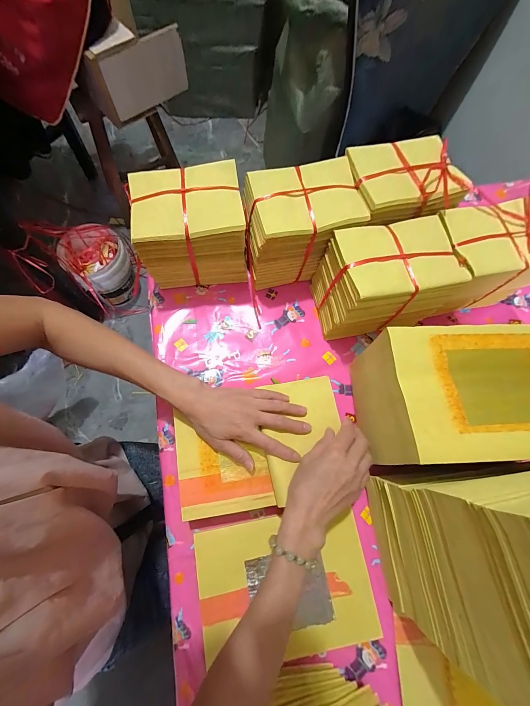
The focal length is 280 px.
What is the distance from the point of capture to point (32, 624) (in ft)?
0.601

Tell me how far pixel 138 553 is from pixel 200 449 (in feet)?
0.935

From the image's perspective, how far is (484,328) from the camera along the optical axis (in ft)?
1.191

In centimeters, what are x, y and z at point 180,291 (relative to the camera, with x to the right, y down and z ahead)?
(-15.7, -11.2, 50.8)

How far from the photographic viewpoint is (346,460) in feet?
1.081

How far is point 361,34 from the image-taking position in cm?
76.5

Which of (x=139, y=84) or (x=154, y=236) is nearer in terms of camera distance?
(x=154, y=236)

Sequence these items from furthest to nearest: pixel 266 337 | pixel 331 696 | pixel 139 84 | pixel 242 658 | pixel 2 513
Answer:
pixel 139 84 > pixel 266 337 > pixel 331 696 > pixel 242 658 > pixel 2 513

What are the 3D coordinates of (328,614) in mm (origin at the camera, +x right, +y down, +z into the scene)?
(81, 343, 359)

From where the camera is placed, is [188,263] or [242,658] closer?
[242,658]

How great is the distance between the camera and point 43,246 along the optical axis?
91.4cm

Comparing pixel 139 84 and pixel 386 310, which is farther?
pixel 139 84

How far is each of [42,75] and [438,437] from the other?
136.3 cm

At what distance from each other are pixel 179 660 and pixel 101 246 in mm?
1302

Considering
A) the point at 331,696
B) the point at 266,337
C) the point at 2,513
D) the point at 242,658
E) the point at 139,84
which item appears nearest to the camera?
the point at 2,513

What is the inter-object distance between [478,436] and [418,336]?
0.404 feet

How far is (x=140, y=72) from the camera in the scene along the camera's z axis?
1056 millimetres

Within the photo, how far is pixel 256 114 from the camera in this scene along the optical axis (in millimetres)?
1652

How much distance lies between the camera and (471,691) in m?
0.362

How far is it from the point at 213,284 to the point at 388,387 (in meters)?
0.342

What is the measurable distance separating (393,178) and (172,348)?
0.438 meters

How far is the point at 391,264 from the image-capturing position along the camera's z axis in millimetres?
398

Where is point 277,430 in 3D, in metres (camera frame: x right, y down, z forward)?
(0.016, 0.108, 0.386)
